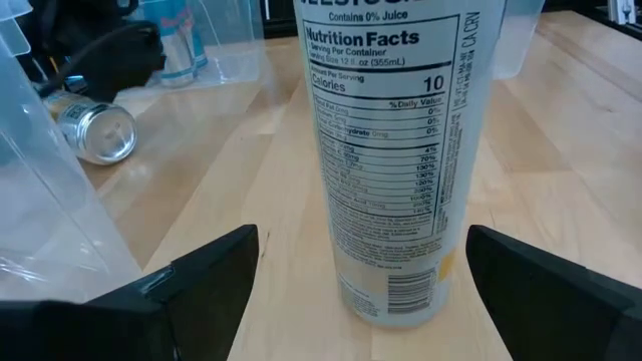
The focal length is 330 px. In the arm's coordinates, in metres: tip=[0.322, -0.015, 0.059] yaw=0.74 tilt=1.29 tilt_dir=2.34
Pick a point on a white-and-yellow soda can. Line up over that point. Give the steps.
White-and-yellow soda can: pixel (390, 171)
Going straight down, the gripper lands at: (361, 346)
Gap right in the image ≈ 0.013 m
Gap up in the image ≈ 0.005 m
Image right, in the arm's axes = (cos(yaw), sin(yaw)) = (cos(0.74), sin(0.74)) = (0.738, 0.674)
Image up, in the arm's axes = (-sin(yaw), cos(yaw)) = (-0.674, 0.738)
Move = gap right × image right + gap up × image up = 0.013 × (0.738, 0.674) + 0.005 × (-0.674, 0.738) = (0.006, 0.012) m
Goal = tip + move = (0.322, -0.015) + (0.006, 0.012) = (0.328, -0.003) m
Distance to move = √(0.006² + 0.012²) = 0.013 m
Lined up to begin with (within 0.02 m)? 0.013 < 0.02, so yes
